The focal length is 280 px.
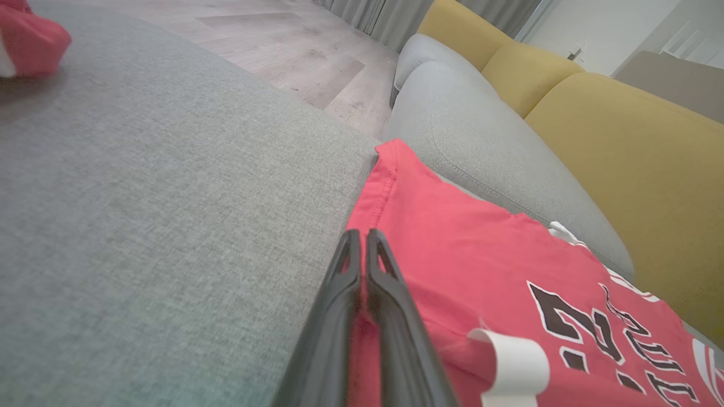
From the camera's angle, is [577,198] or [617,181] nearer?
[577,198]

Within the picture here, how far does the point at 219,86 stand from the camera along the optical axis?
0.702 feet

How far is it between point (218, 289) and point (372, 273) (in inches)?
2.44

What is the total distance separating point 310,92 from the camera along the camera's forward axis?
47.99 inches

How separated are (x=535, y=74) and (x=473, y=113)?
1.096m

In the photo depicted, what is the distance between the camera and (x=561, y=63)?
1.338 m

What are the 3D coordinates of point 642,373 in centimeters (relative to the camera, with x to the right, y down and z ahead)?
(19.6, 11.1, 18.1)

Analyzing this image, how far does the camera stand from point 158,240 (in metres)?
0.106

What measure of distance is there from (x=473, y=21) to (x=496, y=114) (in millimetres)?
1944

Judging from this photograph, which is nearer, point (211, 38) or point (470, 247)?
point (470, 247)

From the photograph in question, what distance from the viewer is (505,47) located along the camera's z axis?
6.818ft

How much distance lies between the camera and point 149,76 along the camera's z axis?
7.09 inches

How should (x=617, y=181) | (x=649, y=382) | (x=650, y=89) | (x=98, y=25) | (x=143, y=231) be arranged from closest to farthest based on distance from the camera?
(x=143, y=231), (x=649, y=382), (x=98, y=25), (x=617, y=181), (x=650, y=89)

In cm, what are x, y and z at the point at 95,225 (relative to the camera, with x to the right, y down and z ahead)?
(-9.9, 0.4, 9.9)

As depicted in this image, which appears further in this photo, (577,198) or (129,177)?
(577,198)

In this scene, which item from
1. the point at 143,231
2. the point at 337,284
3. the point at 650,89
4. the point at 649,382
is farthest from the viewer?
the point at 650,89

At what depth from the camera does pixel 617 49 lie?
4.640 ft

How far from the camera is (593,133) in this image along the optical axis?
0.921 meters

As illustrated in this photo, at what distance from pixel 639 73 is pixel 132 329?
1931mm

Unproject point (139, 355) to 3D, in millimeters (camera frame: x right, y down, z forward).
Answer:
(-67, 42, 81)

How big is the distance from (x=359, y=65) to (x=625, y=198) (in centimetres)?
172.9

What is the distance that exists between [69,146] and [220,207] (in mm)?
71

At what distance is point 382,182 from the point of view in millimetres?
180
